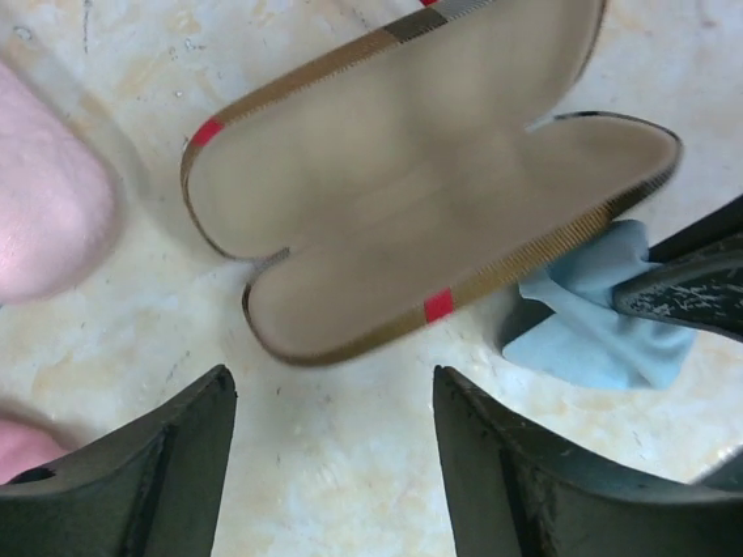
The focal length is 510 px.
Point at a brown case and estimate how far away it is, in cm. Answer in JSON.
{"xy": [398, 179], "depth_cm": 20.4}
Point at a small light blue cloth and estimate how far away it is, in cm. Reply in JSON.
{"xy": [587, 345], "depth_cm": 17.6}
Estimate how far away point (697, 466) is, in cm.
23.0
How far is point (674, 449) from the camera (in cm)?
22.8
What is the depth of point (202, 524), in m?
0.115
